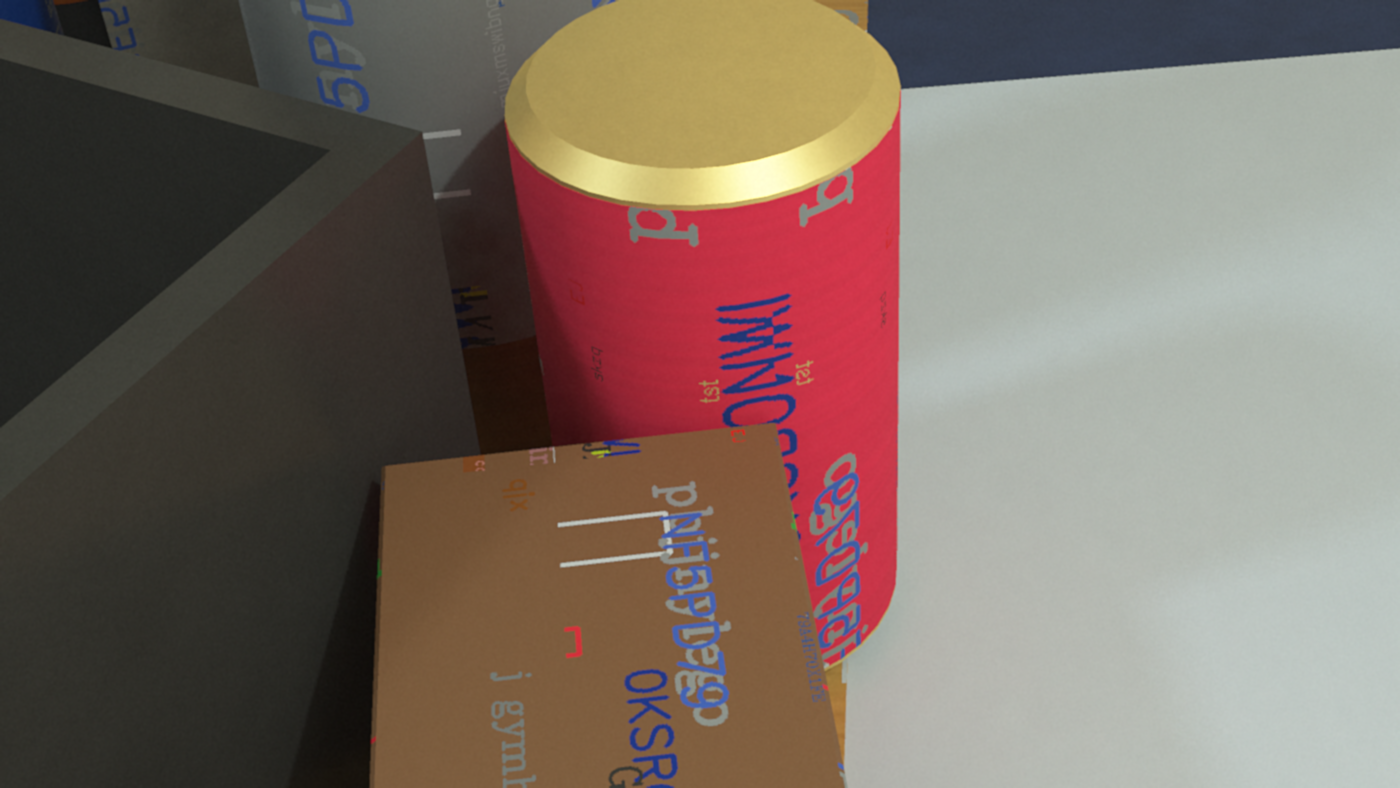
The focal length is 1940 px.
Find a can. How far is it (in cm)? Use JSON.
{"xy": [726, 255], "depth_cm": 30.5}
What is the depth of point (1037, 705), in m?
0.374
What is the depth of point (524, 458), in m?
0.324
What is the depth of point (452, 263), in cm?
38.7
